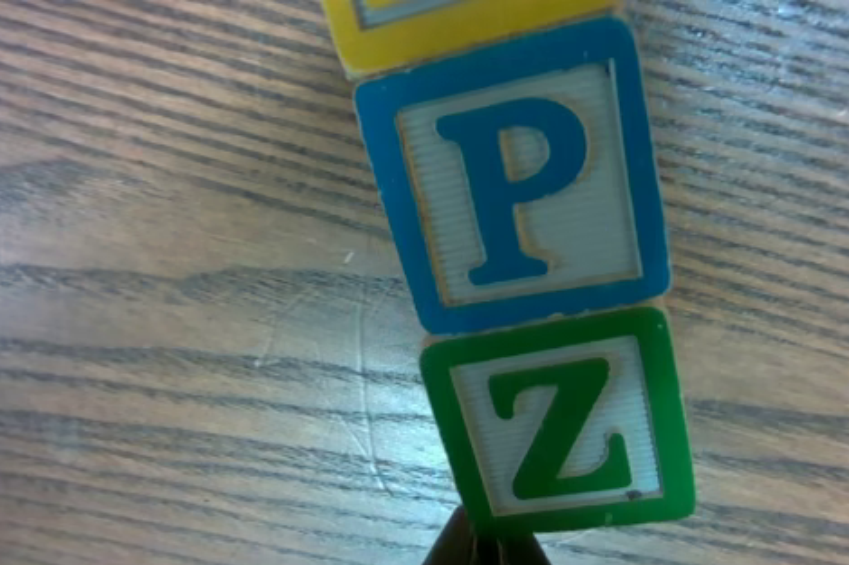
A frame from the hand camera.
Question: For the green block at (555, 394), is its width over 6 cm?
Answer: No.

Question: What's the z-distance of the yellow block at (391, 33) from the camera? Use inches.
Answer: 2.4 in or so.

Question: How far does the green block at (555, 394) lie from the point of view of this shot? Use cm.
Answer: Maybe 7.3 cm.

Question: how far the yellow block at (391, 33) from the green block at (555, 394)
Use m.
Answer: ~0.045 m

